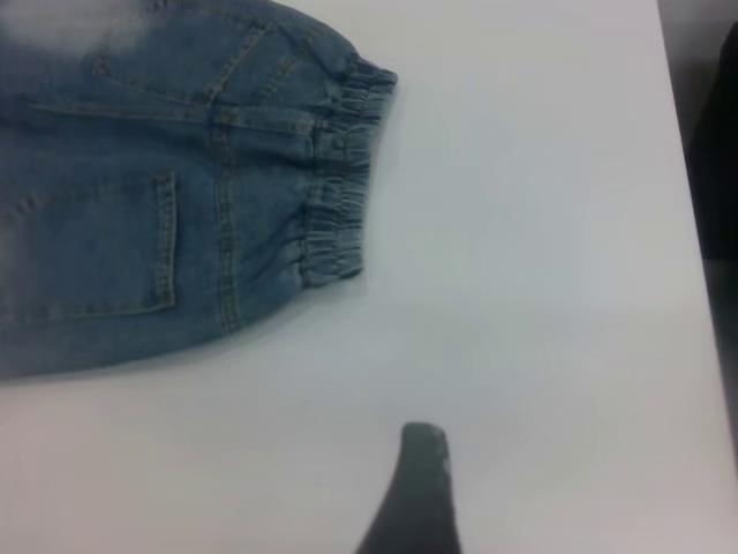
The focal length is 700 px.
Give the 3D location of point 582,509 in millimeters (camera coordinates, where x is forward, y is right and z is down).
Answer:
(402, 125, 129)

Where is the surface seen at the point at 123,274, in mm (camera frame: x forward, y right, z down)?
(474, -161, -6)

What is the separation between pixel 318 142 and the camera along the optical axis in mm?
521

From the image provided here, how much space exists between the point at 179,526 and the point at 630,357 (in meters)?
0.29

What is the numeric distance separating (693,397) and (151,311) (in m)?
0.35

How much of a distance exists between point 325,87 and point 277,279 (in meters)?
0.17

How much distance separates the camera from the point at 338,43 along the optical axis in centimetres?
56.6

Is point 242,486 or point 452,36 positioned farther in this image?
point 452,36

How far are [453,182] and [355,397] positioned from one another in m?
0.19

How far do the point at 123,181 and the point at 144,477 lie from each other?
0.22 m

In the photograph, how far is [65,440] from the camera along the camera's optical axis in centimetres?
42.4

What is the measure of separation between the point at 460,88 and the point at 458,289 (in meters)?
0.20

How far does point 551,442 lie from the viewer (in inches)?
16.61

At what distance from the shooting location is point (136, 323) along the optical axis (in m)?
0.45

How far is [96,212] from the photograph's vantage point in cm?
50.5

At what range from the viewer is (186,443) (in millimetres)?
422

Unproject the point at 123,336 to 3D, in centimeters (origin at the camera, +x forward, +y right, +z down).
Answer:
(45.1, -15.3, 3.4)

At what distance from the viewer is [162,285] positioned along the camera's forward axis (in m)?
0.47

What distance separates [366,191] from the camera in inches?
20.24
